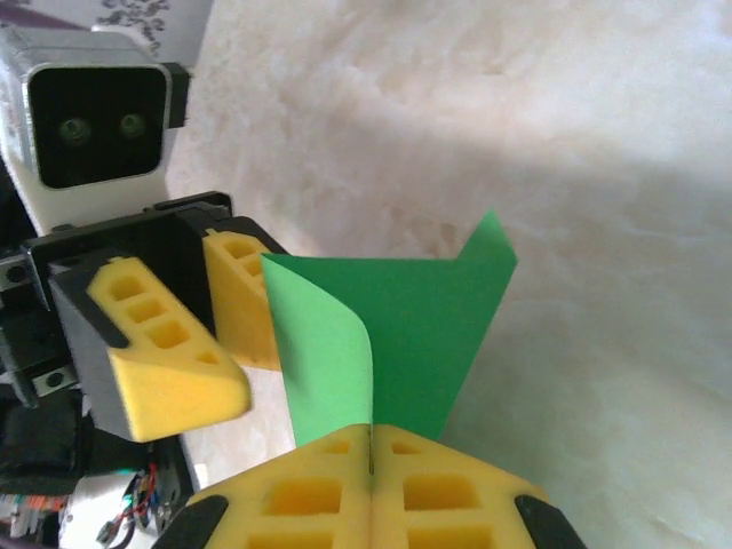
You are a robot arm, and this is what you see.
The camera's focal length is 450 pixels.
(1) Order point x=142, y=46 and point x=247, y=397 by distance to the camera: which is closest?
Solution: Point x=247, y=397, it seems.
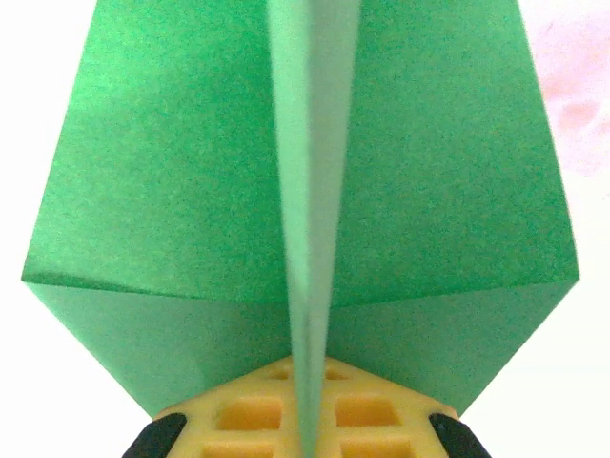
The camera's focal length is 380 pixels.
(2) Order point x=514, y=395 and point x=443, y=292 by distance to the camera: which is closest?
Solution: Point x=443, y=292, it seems.
